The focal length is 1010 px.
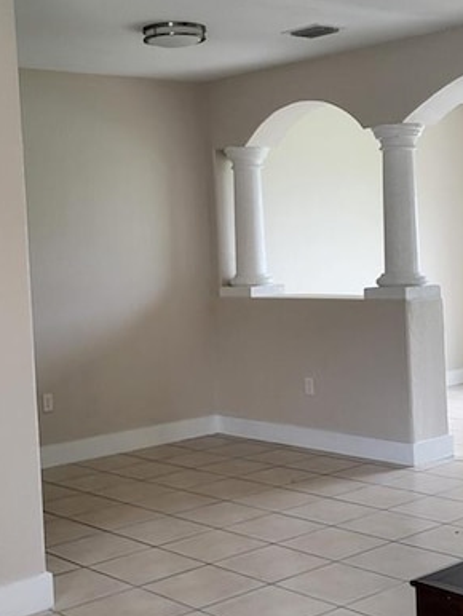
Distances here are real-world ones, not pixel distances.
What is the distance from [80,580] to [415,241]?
303 cm

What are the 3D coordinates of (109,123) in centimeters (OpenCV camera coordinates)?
(-80, -121, 659)

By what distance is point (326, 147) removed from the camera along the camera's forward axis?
27.2 feet

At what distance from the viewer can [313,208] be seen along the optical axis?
323 inches

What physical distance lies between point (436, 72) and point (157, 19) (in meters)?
1.71

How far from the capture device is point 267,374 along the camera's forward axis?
271 inches

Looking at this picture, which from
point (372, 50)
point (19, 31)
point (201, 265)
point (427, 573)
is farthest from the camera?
point (201, 265)

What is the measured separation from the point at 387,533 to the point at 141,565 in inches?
45.4

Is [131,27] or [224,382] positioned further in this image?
[224,382]

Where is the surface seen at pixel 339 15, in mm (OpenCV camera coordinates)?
(541, -1476, 5071)

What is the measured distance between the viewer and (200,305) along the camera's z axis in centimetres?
719

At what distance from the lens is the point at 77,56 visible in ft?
19.1

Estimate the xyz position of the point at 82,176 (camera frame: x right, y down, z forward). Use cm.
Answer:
(-96, -85, 647)

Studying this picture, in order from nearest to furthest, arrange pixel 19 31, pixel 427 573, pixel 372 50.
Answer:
pixel 427 573, pixel 19 31, pixel 372 50

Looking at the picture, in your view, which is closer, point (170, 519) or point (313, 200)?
point (170, 519)

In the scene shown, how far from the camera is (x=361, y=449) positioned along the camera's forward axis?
20.7ft

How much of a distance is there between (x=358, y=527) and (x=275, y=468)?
1.34 m

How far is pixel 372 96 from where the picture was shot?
609cm

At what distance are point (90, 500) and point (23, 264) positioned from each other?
6.93ft

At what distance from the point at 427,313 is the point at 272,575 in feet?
7.89

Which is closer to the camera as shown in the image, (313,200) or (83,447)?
(83,447)

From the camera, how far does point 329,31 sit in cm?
546

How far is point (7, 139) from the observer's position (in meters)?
3.74
